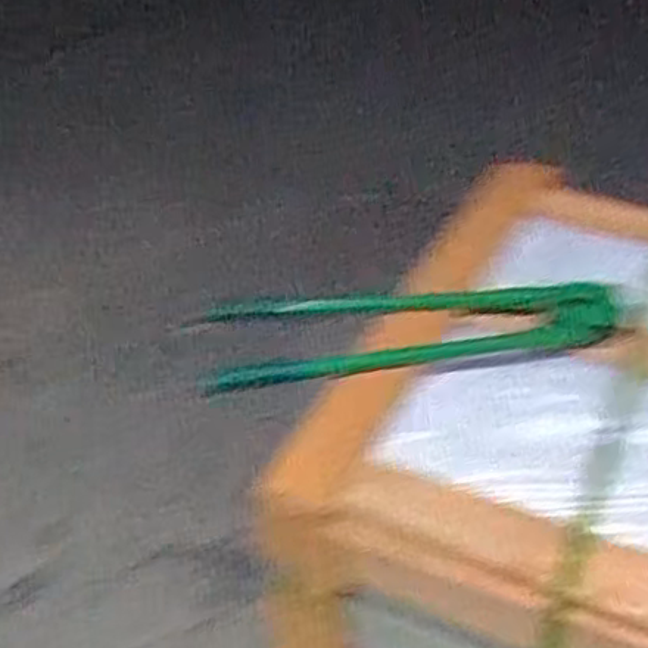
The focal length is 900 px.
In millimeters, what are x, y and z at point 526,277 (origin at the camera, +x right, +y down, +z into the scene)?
(320, -73, 1398)

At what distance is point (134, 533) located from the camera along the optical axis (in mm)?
1869

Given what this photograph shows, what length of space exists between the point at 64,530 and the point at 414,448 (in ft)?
3.60

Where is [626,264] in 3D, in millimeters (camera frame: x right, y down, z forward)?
(458, -90, 1328)

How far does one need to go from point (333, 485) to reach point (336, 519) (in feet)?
0.12

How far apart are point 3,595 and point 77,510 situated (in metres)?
0.20

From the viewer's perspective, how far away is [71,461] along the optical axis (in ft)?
6.24

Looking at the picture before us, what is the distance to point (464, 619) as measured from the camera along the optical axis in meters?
0.92

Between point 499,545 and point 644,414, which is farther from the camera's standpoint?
point 644,414

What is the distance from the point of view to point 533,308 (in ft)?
3.76

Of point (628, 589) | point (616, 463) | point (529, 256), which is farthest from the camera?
point (529, 256)

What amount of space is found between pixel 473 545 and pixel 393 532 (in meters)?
0.08

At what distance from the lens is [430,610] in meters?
0.93

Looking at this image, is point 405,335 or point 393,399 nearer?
point 393,399

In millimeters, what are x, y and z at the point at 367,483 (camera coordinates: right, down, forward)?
(46, 167, 950)

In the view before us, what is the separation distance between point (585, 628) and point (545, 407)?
0.27 metres

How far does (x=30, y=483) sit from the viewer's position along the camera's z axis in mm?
1933

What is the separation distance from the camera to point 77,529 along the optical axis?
1.86 metres

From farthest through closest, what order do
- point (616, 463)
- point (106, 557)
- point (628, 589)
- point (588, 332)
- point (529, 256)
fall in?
point (106, 557), point (529, 256), point (588, 332), point (616, 463), point (628, 589)

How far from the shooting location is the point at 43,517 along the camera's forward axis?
1.87 meters

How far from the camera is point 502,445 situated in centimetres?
98.7

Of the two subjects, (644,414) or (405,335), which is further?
(405,335)

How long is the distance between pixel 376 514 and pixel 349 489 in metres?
0.04
